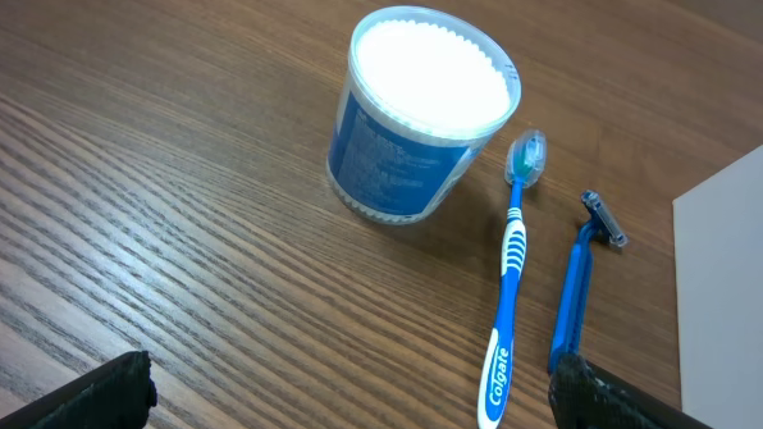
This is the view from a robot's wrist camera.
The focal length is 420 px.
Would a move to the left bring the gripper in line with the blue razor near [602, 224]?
No
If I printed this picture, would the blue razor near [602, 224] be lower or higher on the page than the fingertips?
Higher
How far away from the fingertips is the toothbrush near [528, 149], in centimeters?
21.9cm
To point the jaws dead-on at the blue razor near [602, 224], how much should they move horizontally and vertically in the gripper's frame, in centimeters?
15.5cm to the right, 4.0cm down
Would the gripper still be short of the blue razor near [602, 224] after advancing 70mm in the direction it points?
Yes
